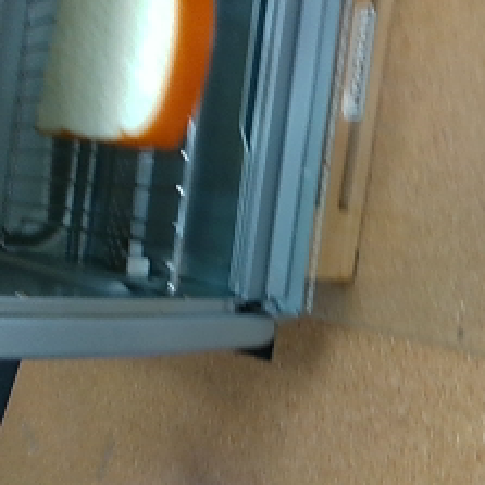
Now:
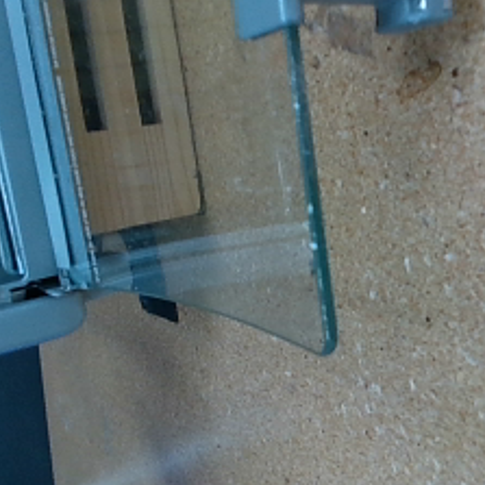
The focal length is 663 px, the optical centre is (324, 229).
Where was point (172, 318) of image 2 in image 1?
[266, 356]
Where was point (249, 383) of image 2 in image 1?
[348, 416]
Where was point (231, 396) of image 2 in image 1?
[321, 426]
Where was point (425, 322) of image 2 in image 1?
out of view
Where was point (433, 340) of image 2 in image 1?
out of view
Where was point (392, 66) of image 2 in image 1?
out of view
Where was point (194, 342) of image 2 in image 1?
[287, 378]
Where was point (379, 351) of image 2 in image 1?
out of view
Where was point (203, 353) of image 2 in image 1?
[296, 388]
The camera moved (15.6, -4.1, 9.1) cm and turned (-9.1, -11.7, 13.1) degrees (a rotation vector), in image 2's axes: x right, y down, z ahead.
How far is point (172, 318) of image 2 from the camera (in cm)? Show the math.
In image 1: (266, 356)
Lens distortion: small
Corrected for the turn = (266, 356) rotated by (9.1, 11.7, -13.1) degrees = (419, 244)
Disparity in x = 419 − 172 = 247 px
Pixels from centre = 419 − 324 = 95 px
Depth = (focal length × move right − pixels from centre × move ahead) ÷ disparity = (663 × 15.6 − 95 × 9.1) ÷ 247 = (10342.8 − 864.5) ÷ 247 = 9478.3 ÷ 247 = 38.4 cm
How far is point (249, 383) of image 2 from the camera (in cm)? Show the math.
In image 1: (348, 416)
Lens distortion: small
Corrected for the turn = (348, 416) rotated by (9.1, 11.7, -13.1) degrees = (513, 285)
Disparity in x = 513 − 249 = 264 px
Pixels from centre = 513 − 324 = 189 px
Depth = (focal length × move right − pixels from centre × move ahead) ÷ disparity = (663 × 15.6 − 189 × 9.1) ÷ 264 = (10342.8 − 1719.9) ÷ 264 = 8622.9 ÷ 264 = 32.7 cm
